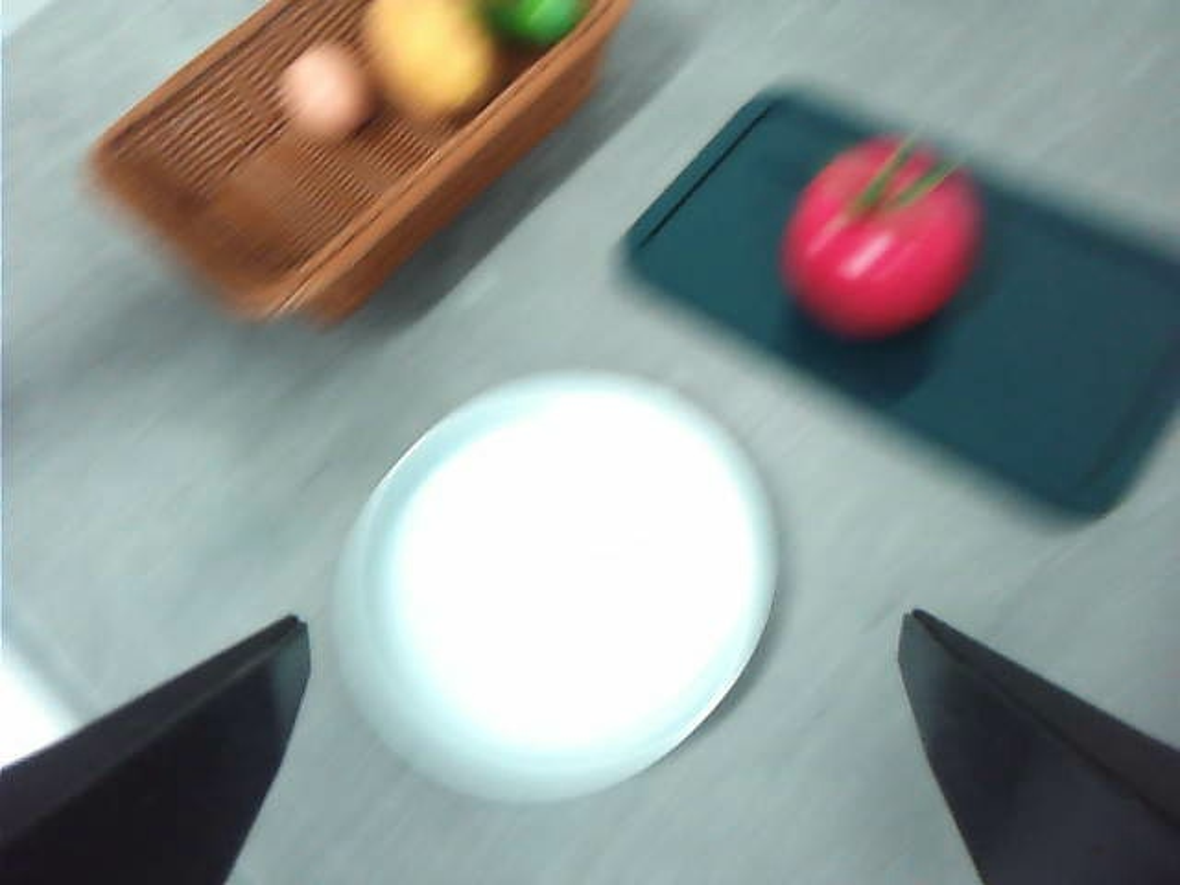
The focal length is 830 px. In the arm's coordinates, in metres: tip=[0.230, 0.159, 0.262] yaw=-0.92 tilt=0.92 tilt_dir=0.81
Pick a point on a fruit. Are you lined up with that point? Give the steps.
Fruit: pixel (432, 50)
Spot straight below the gripper: (726, 821)
Gap right in the picture ~ -0.130 m
Gap up in the picture ~ 0.386 m
Picture right, in the arm's axes = (cos(yaw), sin(yaw)) = (cos(-0.92), sin(-0.92)) = (0.606, -0.796)
Picture up, in the arm's axes = (-sin(yaw), cos(yaw)) = (0.796, 0.606)
Move = gap right * picture right + gap up * picture up = -0.130 * (0.606, -0.796) + 0.386 * (0.796, 0.606) = (0.228, 0.337) m
New position = tip + move = (0.230, 0.159) + (0.228, 0.337) = (0.458, 0.496) m
Length of the move = sqrt(0.228**2 + 0.337**2) = 0.407 m
Lined up (within 0.02 m)? 0.407 >= 0.02, so no
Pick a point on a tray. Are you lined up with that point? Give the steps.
Tray: pixel (1046, 373)
Spot straight below the gripper: (726, 821)
Gap right in the picture ~ 0.159 m
Gap up in the picture ~ 0.183 m
Picture right, in the arm's axes = (cos(yaw), sin(yaw)) = (cos(-0.92), sin(-0.92)) = (0.606, -0.796)
Picture up, in the arm's axes = (-sin(yaw), cos(yaw)) = (0.796, 0.606)
Move = gap right * picture right + gap up * picture up = 0.159 * (0.606, -0.796) + 0.183 * (0.796, 0.606) = (0.242, -0.016) m
New position = tip + move = (0.230, 0.159) + (0.242, -0.016) = (0.472, 0.143) m
Length of the move = sqrt(0.242**2 + (-0.016)**2) = 0.243 m
Lined up (within 0.02 m)? 0.243 >= 0.02, so no
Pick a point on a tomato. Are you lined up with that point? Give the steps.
Tomato: pixel (882, 231)
Spot straight below the gripper: (726, 821)
Gap right in the picture ~ 0.086 m
Gap up in the picture ~ 0.221 m
Picture right, in the arm's axes = (cos(yaw), sin(yaw)) = (cos(-0.92), sin(-0.92)) = (0.606, -0.796)
Picture up, in the arm's axes = (-sin(yaw), cos(yaw)) = (0.796, 0.606)
Move = gap right * picture right + gap up * picture up = 0.086 * (0.606, -0.796) + 0.221 * (0.796, 0.606) = (0.228, 0.065) m
New position = tip + move = (0.230, 0.159) + (0.228, 0.065) = (0.458, 0.224) m
Length of the move = sqrt(0.228**2 + 0.065**2) = 0.237 m
Lined up (within 0.02 m)? 0.237 >= 0.02, so no
